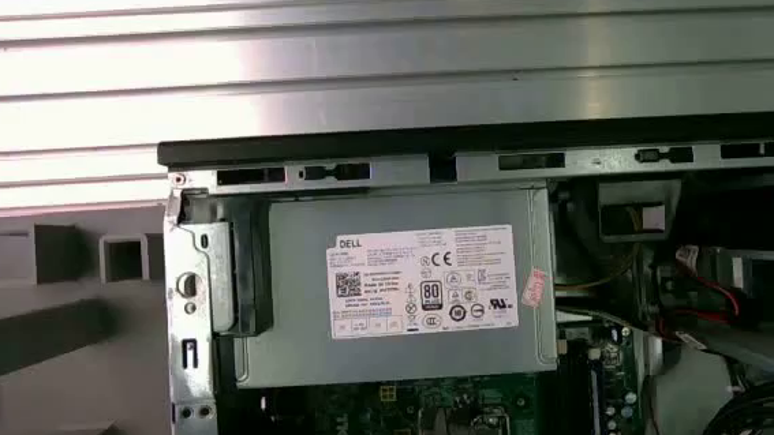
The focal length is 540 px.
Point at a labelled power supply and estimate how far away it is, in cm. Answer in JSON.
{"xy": [399, 293], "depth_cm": 22.3}
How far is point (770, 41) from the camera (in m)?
0.390
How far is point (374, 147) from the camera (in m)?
0.213
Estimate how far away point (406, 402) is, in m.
0.360
